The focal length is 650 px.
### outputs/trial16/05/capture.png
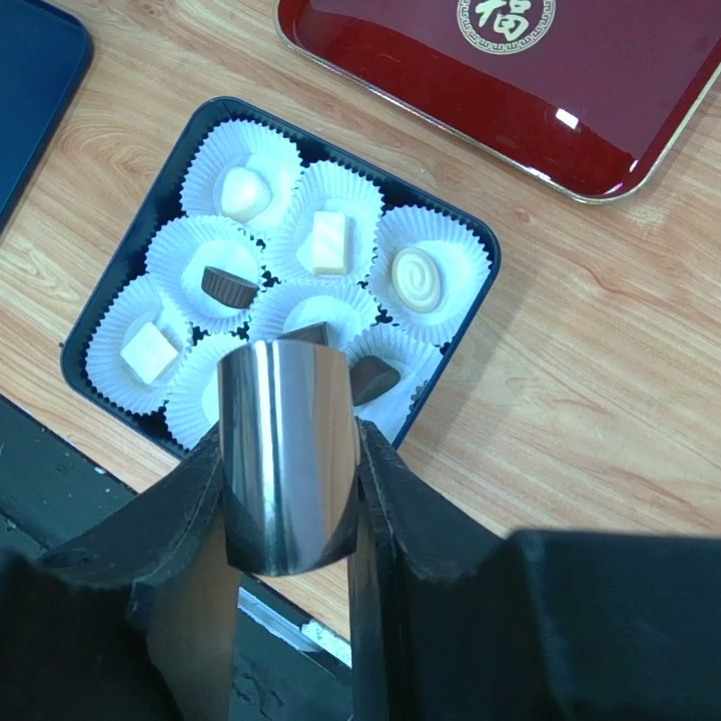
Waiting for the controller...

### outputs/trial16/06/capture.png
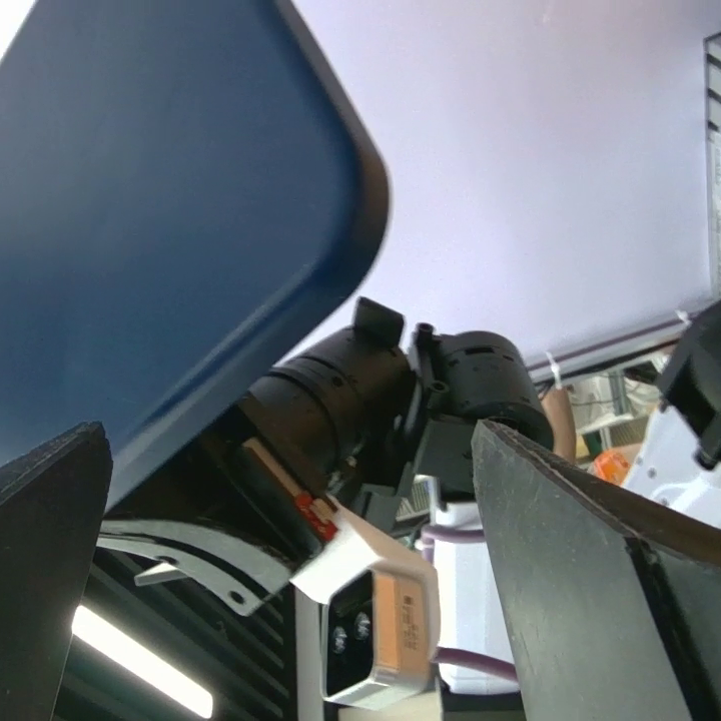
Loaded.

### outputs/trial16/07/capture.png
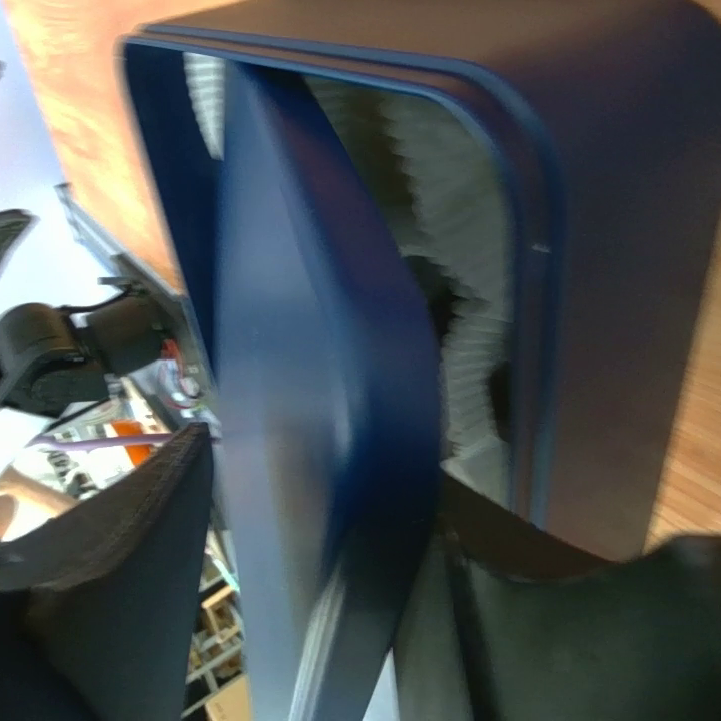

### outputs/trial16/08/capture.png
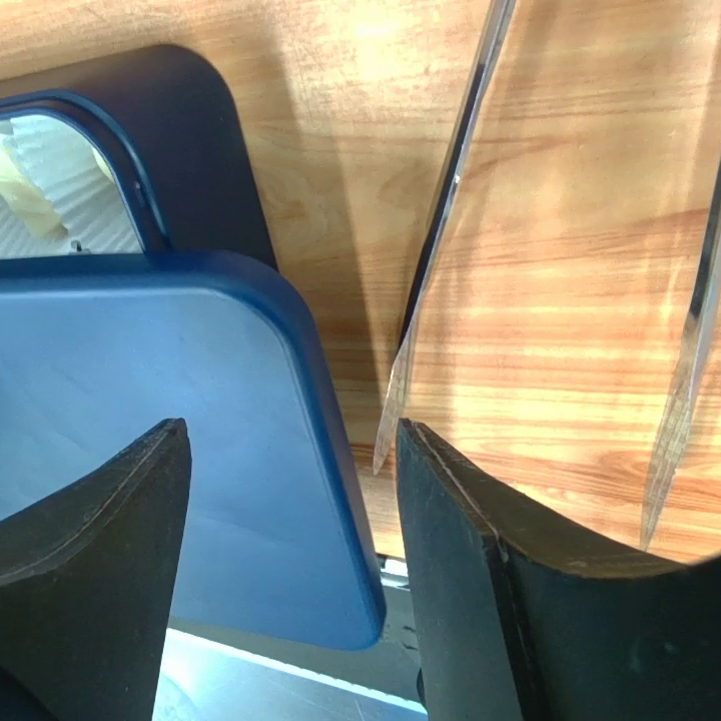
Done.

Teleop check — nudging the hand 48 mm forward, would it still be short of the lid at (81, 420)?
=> No
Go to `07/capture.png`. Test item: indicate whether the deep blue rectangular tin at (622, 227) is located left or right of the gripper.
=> It's right for the deep blue rectangular tin at (622, 227).
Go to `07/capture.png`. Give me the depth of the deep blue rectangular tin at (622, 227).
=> I'd say 100 mm.
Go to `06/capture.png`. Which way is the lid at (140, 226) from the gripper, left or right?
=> I'd say left.
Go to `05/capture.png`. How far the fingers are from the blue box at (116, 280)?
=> roughly 243 mm
